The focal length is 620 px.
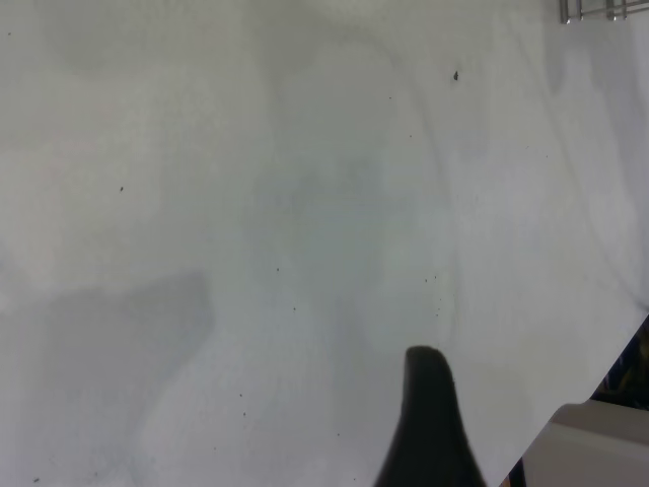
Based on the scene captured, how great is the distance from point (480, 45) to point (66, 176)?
0.234 metres

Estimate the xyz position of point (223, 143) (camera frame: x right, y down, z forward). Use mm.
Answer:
(-37, -37, 211)

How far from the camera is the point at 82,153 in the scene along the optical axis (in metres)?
0.177

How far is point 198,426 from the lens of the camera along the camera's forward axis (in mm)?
213

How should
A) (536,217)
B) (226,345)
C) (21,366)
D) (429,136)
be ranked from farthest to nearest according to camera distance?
(536,217), (429,136), (226,345), (21,366)

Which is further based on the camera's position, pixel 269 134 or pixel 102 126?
pixel 269 134

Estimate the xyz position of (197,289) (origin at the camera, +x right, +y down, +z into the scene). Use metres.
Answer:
(-0.045, 0.013, 0.208)

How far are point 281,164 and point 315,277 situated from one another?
0.048 metres

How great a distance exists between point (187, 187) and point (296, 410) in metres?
0.101

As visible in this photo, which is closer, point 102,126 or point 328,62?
point 102,126

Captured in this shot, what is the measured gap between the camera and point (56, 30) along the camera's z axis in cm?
16.9

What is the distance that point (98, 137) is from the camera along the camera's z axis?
0.180 m

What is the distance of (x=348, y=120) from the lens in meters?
0.257

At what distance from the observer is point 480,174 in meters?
0.337

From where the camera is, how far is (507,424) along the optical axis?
14.97 inches

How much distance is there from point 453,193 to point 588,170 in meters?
0.175

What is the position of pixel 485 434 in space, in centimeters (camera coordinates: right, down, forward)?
(8.9, 10.6, 36.1)

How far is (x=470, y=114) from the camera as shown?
1.068 ft

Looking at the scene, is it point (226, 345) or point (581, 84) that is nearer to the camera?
point (226, 345)

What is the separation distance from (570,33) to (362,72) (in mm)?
215

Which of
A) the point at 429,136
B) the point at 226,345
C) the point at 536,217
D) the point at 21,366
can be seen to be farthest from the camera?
the point at 536,217

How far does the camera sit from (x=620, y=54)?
1.558ft

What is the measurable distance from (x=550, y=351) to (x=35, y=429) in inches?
13.15
